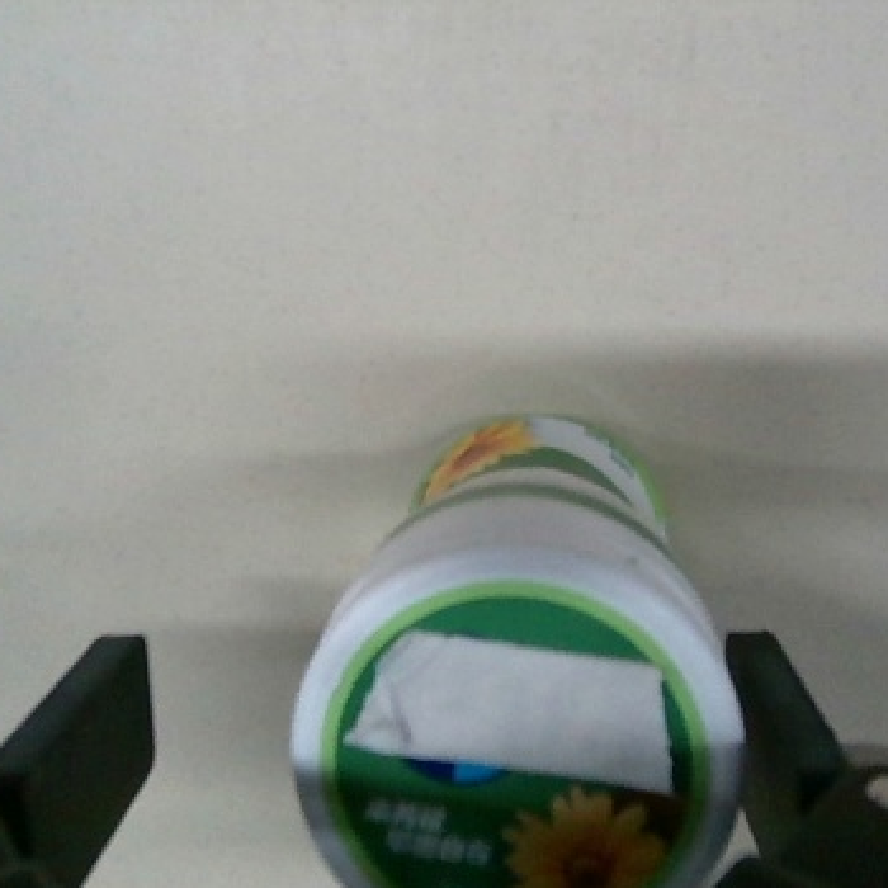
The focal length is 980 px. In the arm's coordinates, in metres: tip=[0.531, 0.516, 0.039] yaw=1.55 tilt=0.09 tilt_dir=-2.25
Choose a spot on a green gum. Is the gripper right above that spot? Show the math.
Green gum: pixel (518, 711)
Going straight down, the gripper lands at: (442, 641)
Gap right in the picture ≈ 0.015 m
Gap up in the picture ≈ 0.009 m, after correcting for the viewing angle (in raw pixels, the point is below the landing spot)
Picture right, in the arm's axes = (cos(yaw), sin(yaw)) = (cos(1.55), sin(1.55)) = (0.021, 1.000)
Picture up, in the arm's axes = (-sin(yaw), cos(yaw)) = (-1.000, 0.021)
Move = gap right * picture right + gap up * picture up = 0.015 * (0.021, 1.000) + 0.009 * (-1.000, 0.021) = (-0.009, 0.015) m
Goal = tip + move = (0.531, 0.516) + (-0.009, 0.015) = (0.522, 0.531) m
Distance to move = sqrt((-0.009)^2 + 0.015^2) = 0.017 m
Lined up (within 0.02 m)? 0.017 < 0.02, so yes
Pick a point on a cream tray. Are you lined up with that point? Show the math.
Cream tray: pixel (62, 204)
Going straight down, the gripper lands at: (442, 641)
Gap right in the picture ≈ -0.083 m
Gap up in the picture ≈ 0.072 m
Picture right, in the arm's axes = (cos(yaw), sin(yaw)) = (cos(1.55), sin(1.55)) = (0.021, 1.000)
Picture up, in the arm's axes = (-sin(yaw), cos(yaw)) = (-1.000, 0.021)
Move = gap right * picture right + gap up * picture up = -0.083 * (0.021, 1.000) + 0.072 * (-1.000, 0.021) = (-0.074, -0.081) m
Goal = tip + move = (0.531, 0.516) + (-0.074, -0.081) = (0.457, 0.435) m
Distance to move = sqrt((-0.074)^2 + (-0.081)^2) = 0.110 m
Lined up (within 0.02 m)? 0.110 >= 0.02, so no
